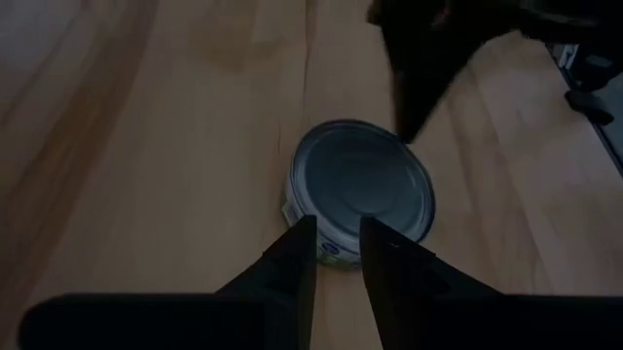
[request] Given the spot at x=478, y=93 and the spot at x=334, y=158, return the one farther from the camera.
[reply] spot at x=478, y=93
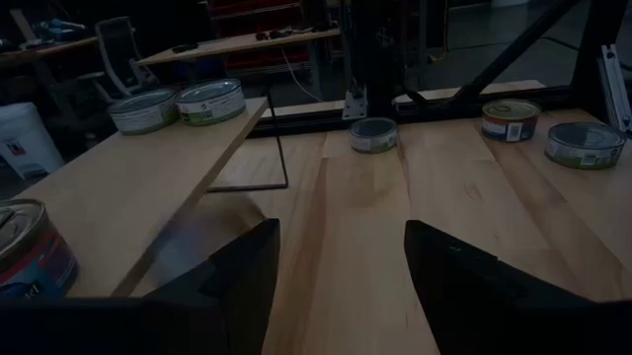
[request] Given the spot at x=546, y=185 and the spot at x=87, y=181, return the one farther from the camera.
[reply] spot at x=546, y=185
